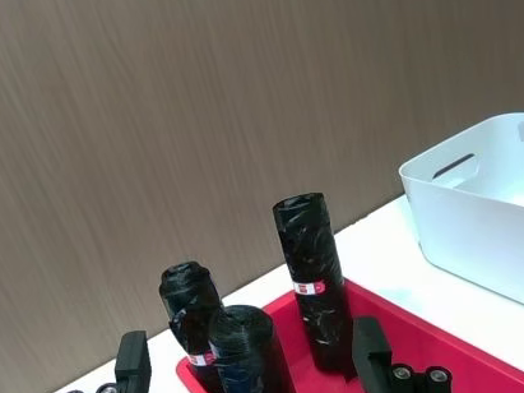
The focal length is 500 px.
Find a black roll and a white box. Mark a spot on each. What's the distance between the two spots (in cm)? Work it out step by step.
Black roll: pixel (300, 215), depth ≈ 41.9 cm
White box: pixel (485, 230), depth ≈ 47.2 cm
Difference across the image ≈ 18.3 cm
Depth difference = 47.2 - 41.9 = 5.3 cm
Straight-line distance = √(difference across the image² + depth difference²) = √(18.3² + 5.3²) = 19.1 cm
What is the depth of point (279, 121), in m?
0.632
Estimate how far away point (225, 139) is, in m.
0.601
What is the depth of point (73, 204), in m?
0.532
